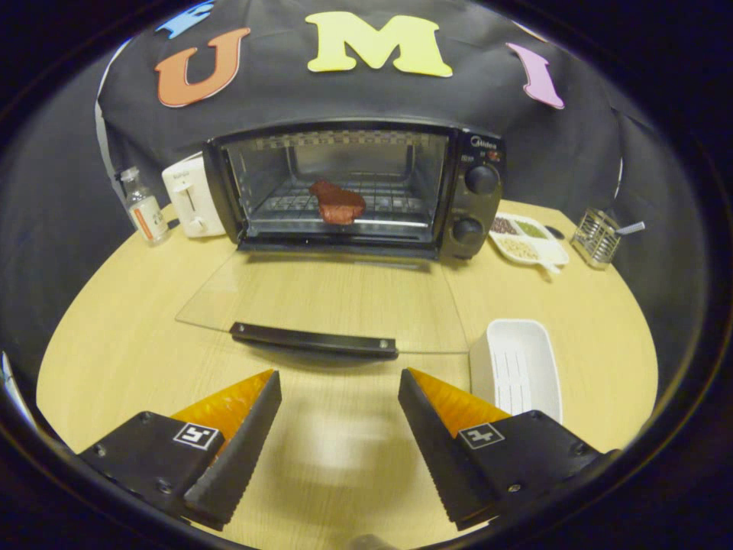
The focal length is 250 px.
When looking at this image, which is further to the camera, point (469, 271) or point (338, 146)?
point (338, 146)

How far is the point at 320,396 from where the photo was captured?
0.179 metres

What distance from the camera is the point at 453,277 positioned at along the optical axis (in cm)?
30.3

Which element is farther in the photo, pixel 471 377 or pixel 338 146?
pixel 338 146

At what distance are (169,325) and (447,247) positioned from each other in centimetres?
36.3

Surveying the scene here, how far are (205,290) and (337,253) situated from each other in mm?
186

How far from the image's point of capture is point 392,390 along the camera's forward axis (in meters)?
0.185

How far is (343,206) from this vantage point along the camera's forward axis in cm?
29.4

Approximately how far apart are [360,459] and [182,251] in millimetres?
441

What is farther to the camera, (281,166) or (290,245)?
(281,166)

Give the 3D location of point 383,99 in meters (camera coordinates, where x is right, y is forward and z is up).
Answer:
(0.055, 0.432, 0.474)

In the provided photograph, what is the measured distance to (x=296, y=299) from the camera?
0.875 ft

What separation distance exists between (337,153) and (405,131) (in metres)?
0.251

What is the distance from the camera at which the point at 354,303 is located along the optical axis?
26.5 centimetres

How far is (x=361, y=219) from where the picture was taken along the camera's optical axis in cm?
30.6

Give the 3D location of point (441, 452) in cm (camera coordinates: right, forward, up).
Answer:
(3.3, 6.8, -8.0)

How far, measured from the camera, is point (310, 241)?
30.8 centimetres

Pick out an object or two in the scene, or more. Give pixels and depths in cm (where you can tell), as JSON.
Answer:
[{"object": "glass door", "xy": [321, 302]}, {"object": "wire rack", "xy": [389, 203]}, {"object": "counter", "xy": [115, 359]}, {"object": "wire basket", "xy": [595, 237]}, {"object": "white tray", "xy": [515, 367], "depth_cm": 18.8}, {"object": "white dish", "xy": [531, 241], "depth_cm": 35.2}]
